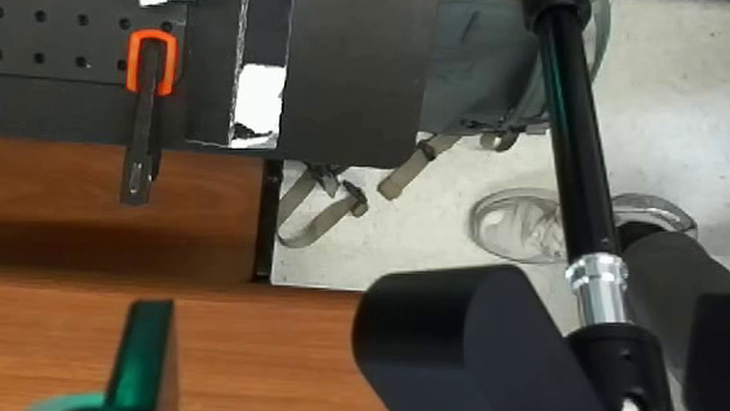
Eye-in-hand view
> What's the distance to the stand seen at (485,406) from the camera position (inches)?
It's about 7.9 in away.
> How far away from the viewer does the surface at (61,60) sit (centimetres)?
It's about 57.1 cm away.
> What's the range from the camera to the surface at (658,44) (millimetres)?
I'd say 1423 mm.
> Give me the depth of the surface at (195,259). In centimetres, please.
I'd estimate 129.1 cm.
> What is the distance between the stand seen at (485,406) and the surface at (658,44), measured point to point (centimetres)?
They're about 131.5 cm apart.
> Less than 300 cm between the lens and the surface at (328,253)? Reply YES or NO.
YES
